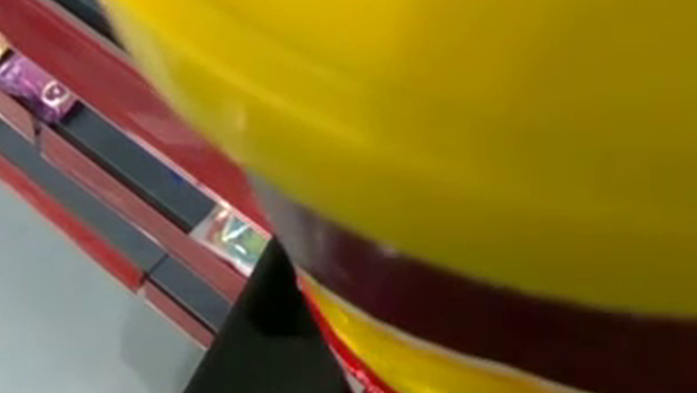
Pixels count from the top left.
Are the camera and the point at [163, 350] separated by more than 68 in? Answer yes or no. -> No.
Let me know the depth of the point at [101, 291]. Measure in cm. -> About 129.8 cm.
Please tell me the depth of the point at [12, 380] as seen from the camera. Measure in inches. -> About 50.5 in.
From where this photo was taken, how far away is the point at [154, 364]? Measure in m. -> About 1.242 m.
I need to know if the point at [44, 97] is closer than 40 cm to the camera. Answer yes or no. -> No.
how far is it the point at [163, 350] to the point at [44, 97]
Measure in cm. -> About 51.3 cm.
